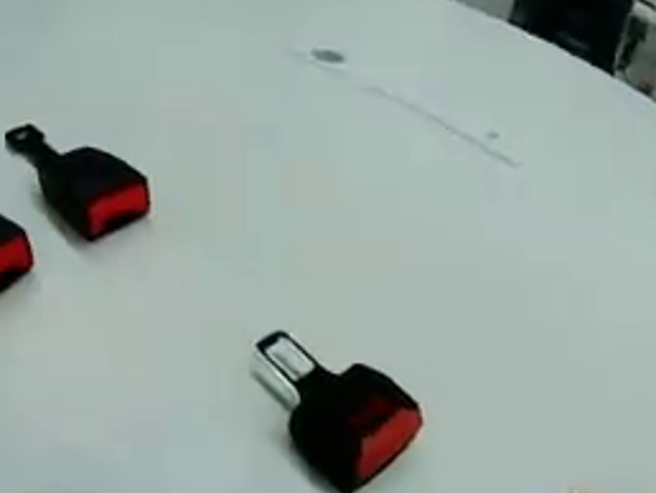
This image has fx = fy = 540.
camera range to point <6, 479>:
193 mm
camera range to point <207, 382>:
268 mm
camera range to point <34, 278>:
287 mm
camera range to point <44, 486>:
198 mm
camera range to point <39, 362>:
245 mm
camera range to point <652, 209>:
635 mm
